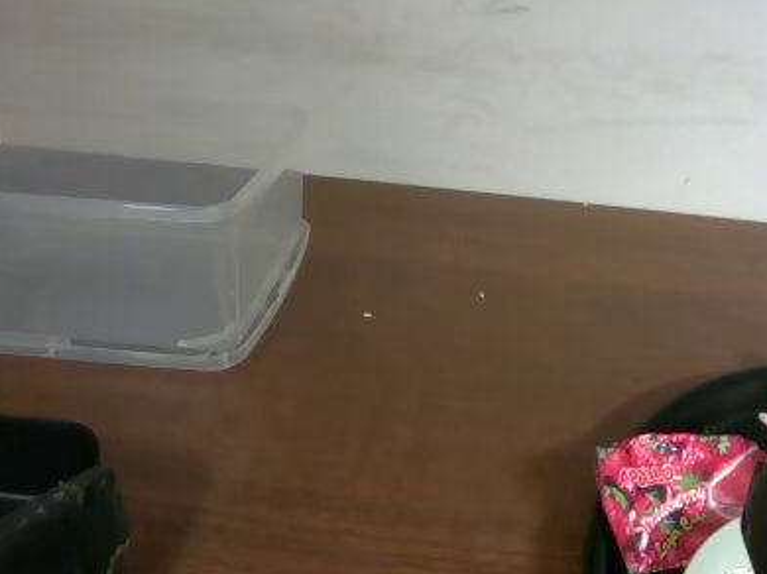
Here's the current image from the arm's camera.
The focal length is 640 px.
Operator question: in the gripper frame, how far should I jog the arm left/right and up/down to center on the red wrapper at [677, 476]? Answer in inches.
It's 4.4in to the right and 5.7in down in the gripper's frame.
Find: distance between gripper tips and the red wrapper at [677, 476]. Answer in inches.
That's about 9.5in.
